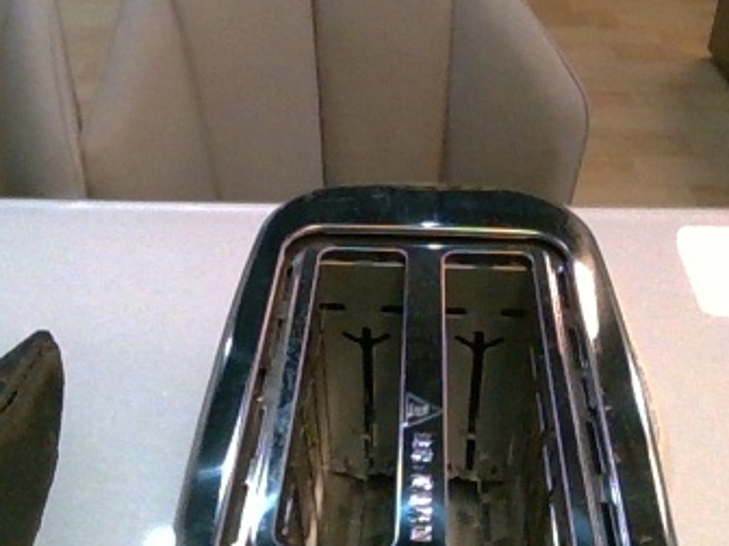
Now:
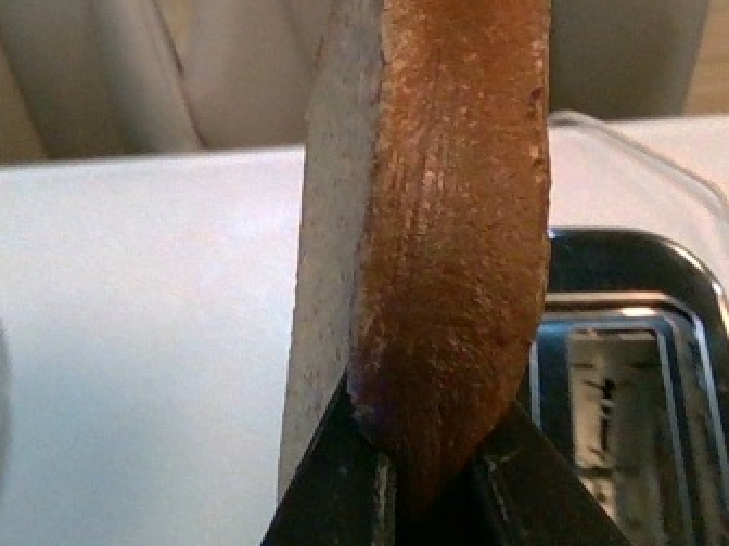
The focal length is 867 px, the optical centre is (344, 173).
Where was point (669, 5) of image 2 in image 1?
[553, 124]
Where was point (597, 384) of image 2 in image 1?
[469, 336]
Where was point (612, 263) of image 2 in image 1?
[491, 207]
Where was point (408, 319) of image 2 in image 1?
moved
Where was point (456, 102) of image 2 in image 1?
moved
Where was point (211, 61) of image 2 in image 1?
[113, 118]
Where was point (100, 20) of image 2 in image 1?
[9, 67]
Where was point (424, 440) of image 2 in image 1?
on the gripper
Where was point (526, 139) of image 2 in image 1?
moved
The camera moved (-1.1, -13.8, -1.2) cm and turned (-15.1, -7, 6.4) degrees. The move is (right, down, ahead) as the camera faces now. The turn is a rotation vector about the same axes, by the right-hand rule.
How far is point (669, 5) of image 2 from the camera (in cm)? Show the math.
In image 1: (553, 124)
Lens distortion: small
Corrected for the turn = (553, 124) rotated by (15.1, 7, -6.4) degrees = (664, -153)
Shift in y = -153 − 5 = -158 px
Pixels from centre = -153 − 173 = -326 px
Depth = (focal length × move down − pixels from centre × move ahead) / shift = (867 × (-13.8) − (-326) × (-1.2)) / (-158) = (-11964.6 − 391.2) / (-158) = -12355.8 / (-158) = 78.2 cm
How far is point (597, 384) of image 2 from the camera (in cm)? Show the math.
In image 1: (469, 336)
Lens distortion: small
Corrected for the turn = (469, 336) rotated by (15.1, 7, -6.4) degrees = (583, 86)
Shift in y = 86 − 384 = -298 px
Pixels from centre = 86 − 173 = -87 px
Depth = (focal length × move down − pixels from centre × move ahead) / shift = (867 × (-13.8) − (-87) × (-1.2)) / (-298) = (-11964.6 − 104.4) / (-298) = -12069 / (-298) = 40.5 cm
